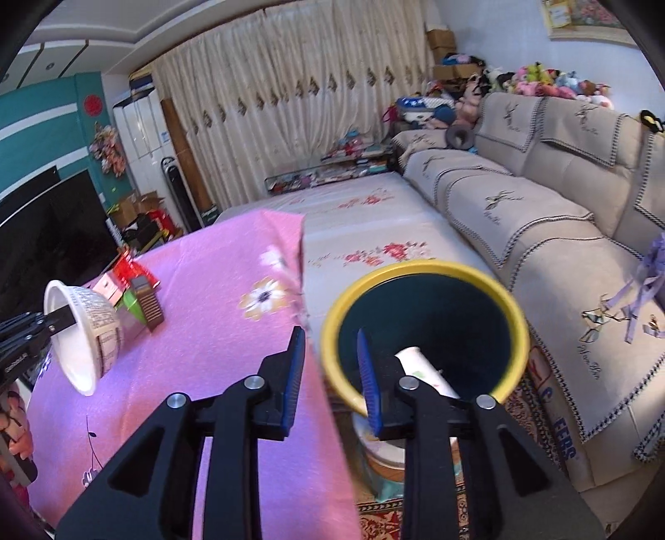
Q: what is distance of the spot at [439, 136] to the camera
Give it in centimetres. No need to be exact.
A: approximately 164 centimetres
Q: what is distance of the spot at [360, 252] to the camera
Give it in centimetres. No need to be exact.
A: approximately 123 centimetres
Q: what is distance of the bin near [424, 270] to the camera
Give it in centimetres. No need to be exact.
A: approximately 33 centimetres
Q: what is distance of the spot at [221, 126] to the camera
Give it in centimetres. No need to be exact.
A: approximately 220 centimetres
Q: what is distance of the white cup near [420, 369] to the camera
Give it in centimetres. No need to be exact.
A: approximately 26 centimetres
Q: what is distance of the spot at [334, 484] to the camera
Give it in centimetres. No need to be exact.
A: approximately 12 centimetres
